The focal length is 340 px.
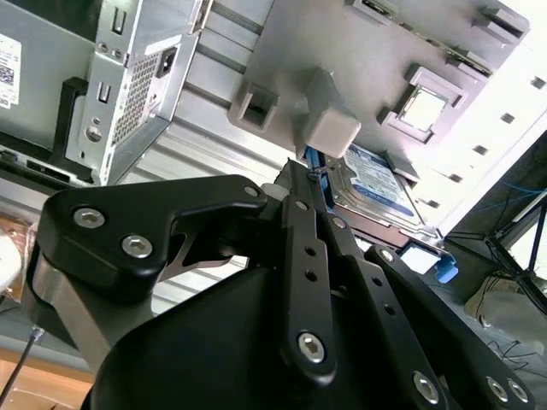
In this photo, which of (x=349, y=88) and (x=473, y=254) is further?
(x=473, y=254)

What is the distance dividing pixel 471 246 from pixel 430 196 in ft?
3.971

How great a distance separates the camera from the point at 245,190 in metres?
0.113

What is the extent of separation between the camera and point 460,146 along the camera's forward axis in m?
0.369

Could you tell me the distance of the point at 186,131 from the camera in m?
0.372

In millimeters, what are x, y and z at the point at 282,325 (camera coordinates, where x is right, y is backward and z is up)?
(2, -66, -24)

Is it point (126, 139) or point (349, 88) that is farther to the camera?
point (349, 88)

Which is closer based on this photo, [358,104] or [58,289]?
[58,289]

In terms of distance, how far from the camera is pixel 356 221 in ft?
0.778

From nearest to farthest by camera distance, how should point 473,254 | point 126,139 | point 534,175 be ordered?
point 126,139 → point 534,175 → point 473,254

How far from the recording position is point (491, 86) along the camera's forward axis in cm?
33.4

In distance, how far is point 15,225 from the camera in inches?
17.14

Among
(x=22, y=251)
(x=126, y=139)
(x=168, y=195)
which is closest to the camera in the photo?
(x=168, y=195)

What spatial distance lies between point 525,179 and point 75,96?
150.3 centimetres

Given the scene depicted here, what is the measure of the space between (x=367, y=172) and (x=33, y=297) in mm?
269

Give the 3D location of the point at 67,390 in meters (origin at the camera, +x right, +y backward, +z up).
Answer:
(-0.526, -0.856, -0.481)

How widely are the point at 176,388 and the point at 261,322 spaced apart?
24 mm

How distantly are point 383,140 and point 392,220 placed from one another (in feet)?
0.465

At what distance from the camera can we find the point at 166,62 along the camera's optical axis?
0.968ft

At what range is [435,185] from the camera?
0.395m

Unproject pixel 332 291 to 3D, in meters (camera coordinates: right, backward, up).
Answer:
(0.017, -0.095, -0.025)

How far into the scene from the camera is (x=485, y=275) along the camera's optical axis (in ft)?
4.998

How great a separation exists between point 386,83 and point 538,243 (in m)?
1.109
